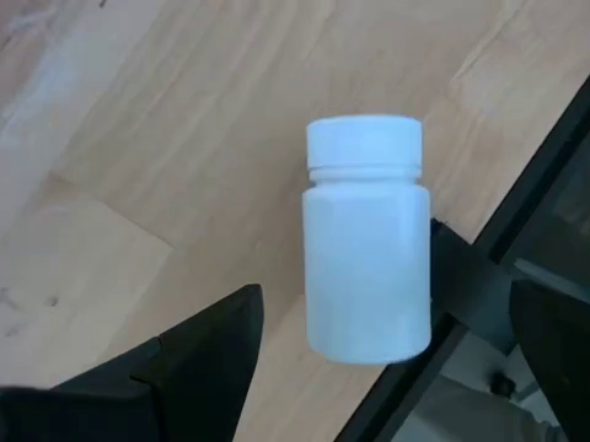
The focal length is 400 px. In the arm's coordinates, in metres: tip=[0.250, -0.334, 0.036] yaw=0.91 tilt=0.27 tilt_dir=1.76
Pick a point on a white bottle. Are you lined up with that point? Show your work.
White bottle: at (366, 214)
Spot straight below the gripper: (382, 291)
Gap right in the image ≈ -0.004 m
Gap up in the image ≈ 0.022 m
Image right, in the arm's axes = (cos(yaw), sin(yaw)) = (cos(0.91), sin(0.91)) = (0.614, 0.790)
Image up, in the arm's axes = (-sin(yaw), cos(yaw)) = (-0.790, 0.614)
Move = gap right * image right + gap up * image up = -0.004 * (0.614, 0.790) + 0.022 * (-0.790, 0.614) = (-0.020, 0.010) m
Goal = tip + move = (0.250, -0.334) + (-0.020, 0.010) = (0.230, -0.324) m
Length of the move = sqrt((-0.020)^2 + 0.010^2) = 0.022 m
Lined up (within 0.02 m)? 0.022 >= 0.02, so no
